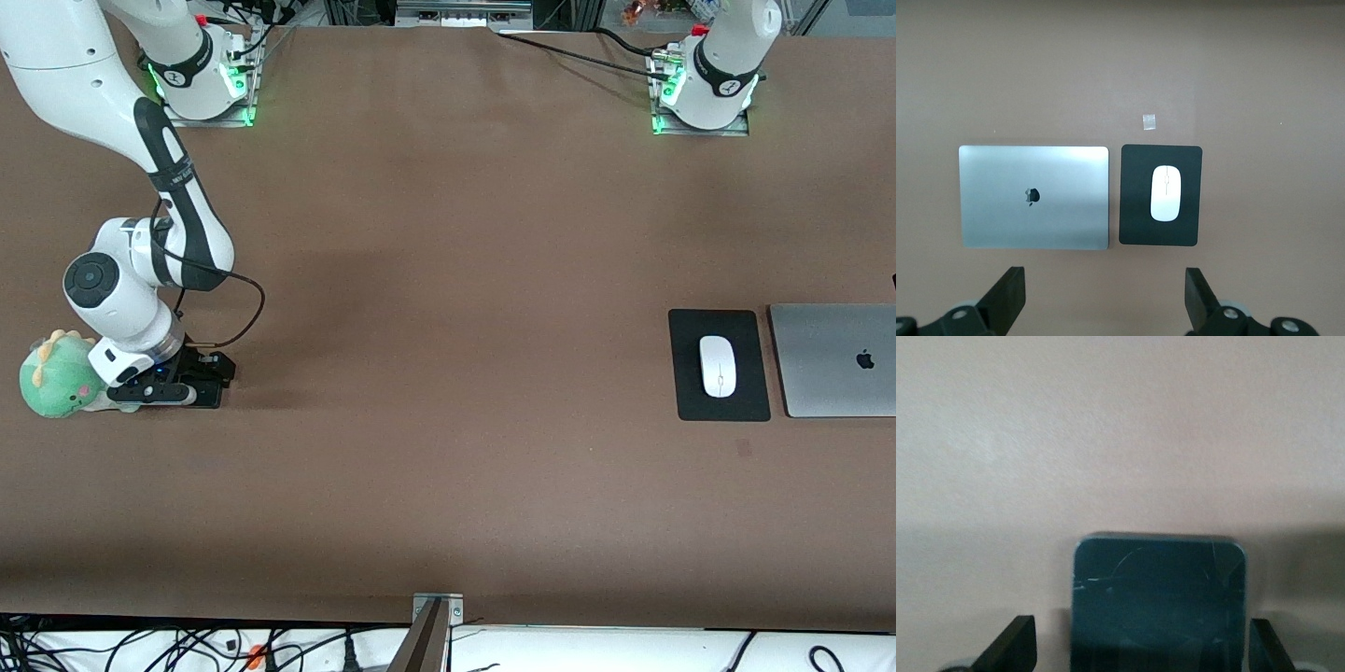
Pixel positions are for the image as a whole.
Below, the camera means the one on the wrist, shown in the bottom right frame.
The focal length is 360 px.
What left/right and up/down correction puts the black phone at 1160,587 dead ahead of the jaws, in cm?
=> In the plane at right angles to the fingers, the tool must move to align with the black phone at 1160,587 by 0.7cm to the right and 2.1cm up.
